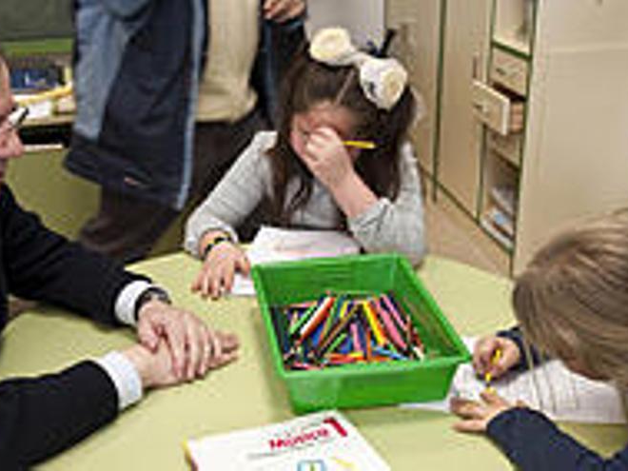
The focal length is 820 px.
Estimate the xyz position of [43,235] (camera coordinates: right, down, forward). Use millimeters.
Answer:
(-494, 0, 1474)

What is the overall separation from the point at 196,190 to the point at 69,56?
122cm

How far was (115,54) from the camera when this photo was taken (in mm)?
2012

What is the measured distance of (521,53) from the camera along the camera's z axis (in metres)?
2.85

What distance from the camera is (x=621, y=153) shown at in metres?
2.92

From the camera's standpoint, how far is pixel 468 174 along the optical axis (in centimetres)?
352

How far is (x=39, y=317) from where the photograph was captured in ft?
4.58

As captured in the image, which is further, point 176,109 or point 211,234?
point 176,109

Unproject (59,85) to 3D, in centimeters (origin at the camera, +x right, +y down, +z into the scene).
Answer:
(-88, -52, 280)

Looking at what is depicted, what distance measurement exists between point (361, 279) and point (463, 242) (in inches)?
85.2

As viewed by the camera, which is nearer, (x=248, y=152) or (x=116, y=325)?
(x=116, y=325)

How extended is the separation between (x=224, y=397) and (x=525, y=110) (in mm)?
2012

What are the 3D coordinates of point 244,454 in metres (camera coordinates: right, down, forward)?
(-0.09, 0.27, 1.02)

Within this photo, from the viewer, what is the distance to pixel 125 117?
203 cm

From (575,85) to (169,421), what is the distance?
2.16 meters

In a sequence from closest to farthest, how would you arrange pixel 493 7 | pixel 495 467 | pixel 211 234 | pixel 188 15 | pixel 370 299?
pixel 495 467, pixel 370 299, pixel 211 234, pixel 188 15, pixel 493 7

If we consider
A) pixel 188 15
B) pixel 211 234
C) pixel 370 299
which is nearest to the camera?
pixel 370 299

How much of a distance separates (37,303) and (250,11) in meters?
1.02

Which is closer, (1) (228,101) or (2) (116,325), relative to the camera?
(2) (116,325)

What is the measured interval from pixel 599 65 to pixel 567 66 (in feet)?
0.38

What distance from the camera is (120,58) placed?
6.60 ft

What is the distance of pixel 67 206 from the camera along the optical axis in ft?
8.80

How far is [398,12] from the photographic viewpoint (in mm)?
4086
